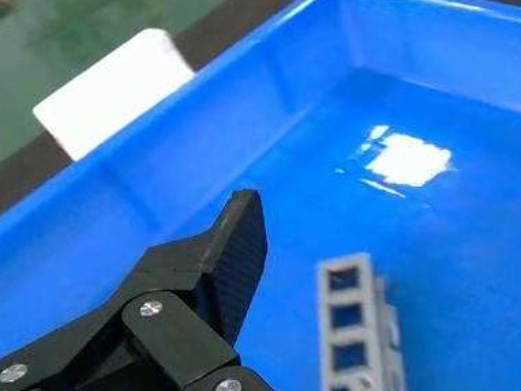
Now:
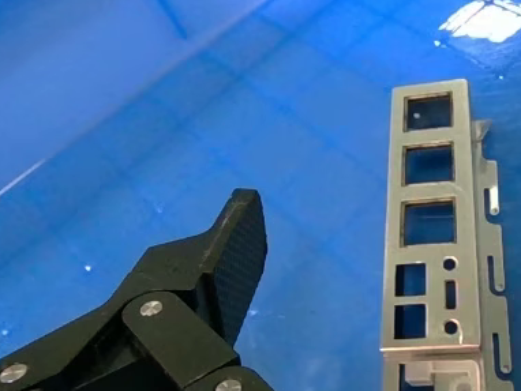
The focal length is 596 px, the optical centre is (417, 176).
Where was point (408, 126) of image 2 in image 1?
[331, 290]
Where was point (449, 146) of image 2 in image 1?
[359, 302]
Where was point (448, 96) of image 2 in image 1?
[355, 267]
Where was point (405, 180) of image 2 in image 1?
[331, 328]
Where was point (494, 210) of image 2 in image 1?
[395, 341]
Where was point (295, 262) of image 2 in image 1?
out of view
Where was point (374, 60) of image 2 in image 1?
[302, 237]
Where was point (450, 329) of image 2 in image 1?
out of view
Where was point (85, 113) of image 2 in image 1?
[78, 299]
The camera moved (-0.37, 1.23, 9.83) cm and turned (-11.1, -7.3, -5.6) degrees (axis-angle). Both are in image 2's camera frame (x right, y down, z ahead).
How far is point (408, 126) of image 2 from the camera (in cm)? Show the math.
In image 1: (331, 290)
Lens distortion: small
Without the rotation = (331, 290) rotated by (11.1, 7.3, 5.6) degrees = (404, 168)
Parallax in y = 168 − 126 = 42 px
Pixels from centre = 168 − 176 = -8 px
Depth = (focal length × move down − pixels from centre × move ahead) / parallax = (596 × 1.23 − (-8) × 9.83) / 42 = (733.08 − (-78.64)) / 42 = 811.72 / 42 = 19.3 cm
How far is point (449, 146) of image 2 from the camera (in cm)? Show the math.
In image 1: (359, 302)
Lens distortion: small
Without the rotation = (359, 302) rotated by (11.1, 7.3, 5.6) degrees = (430, 182)
Parallax in y = 182 − 146 = 36 px
Pixels from centre = 182 − 176 = 6 px
Depth = (focal length × move down − pixels from centre × move ahead) / parallax = (596 × 1.23 − 6 × 9.83) / 36 = (733.08 − 58.98) / 36 = 674.1 / 36 = 18.7 cm
